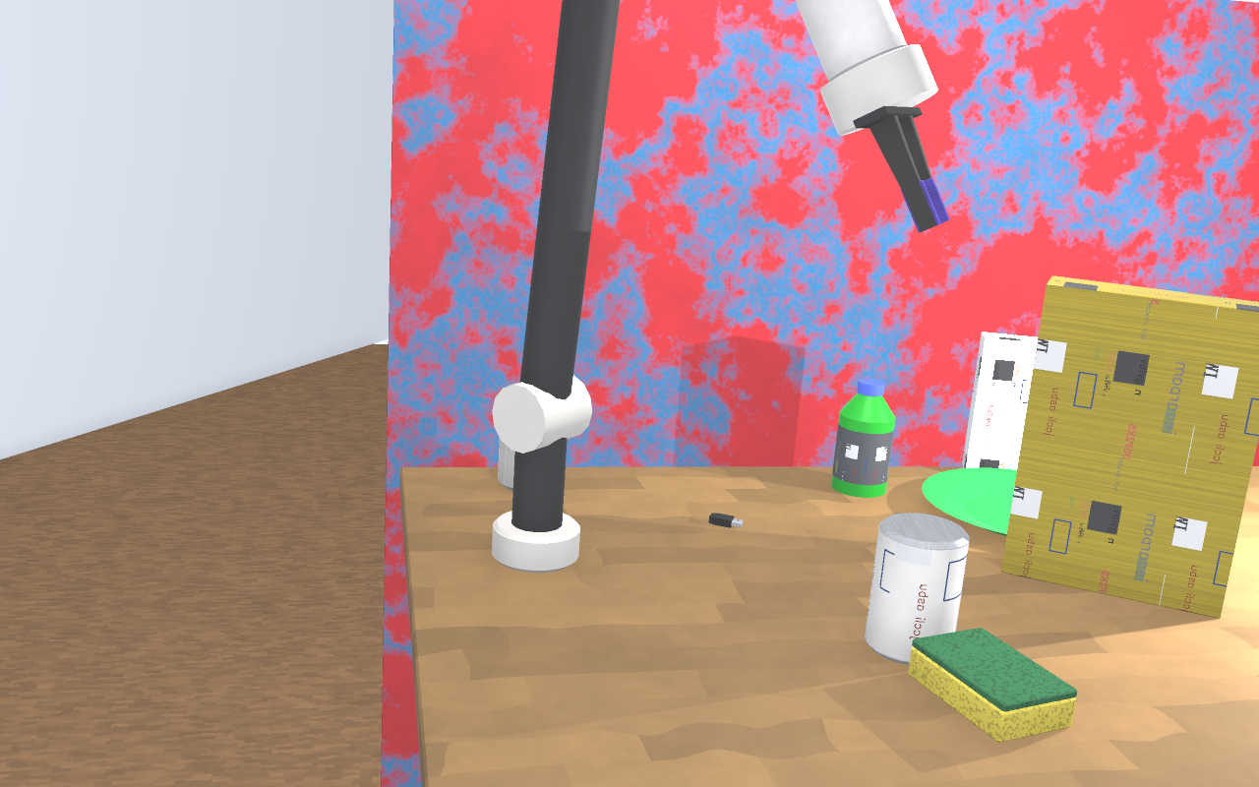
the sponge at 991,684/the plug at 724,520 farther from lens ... plug
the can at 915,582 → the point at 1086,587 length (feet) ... 1
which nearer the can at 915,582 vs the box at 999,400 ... can
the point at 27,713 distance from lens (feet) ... 8
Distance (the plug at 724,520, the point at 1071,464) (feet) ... 1
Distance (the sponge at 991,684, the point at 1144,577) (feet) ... 1
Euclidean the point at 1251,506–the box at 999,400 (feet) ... 1
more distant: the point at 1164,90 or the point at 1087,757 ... point at 1164,90
